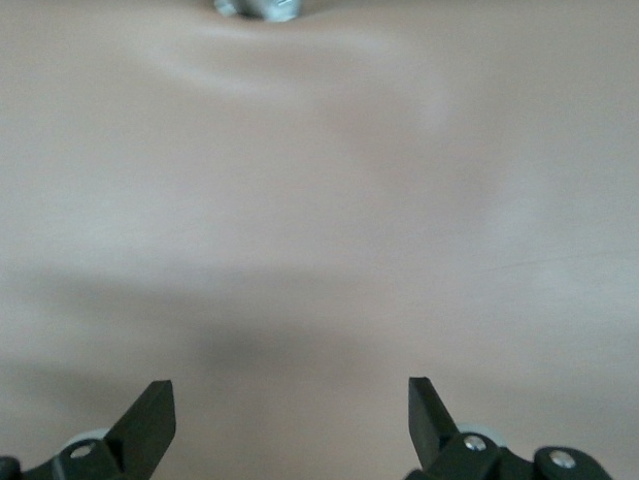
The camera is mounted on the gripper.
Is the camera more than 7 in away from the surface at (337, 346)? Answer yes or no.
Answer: Yes
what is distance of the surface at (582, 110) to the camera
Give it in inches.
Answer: 12.7
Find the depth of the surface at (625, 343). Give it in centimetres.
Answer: 30.3
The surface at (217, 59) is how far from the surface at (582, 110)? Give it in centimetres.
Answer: 32.7
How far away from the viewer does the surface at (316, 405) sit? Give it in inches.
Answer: 13.4
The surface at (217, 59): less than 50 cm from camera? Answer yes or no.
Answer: Yes
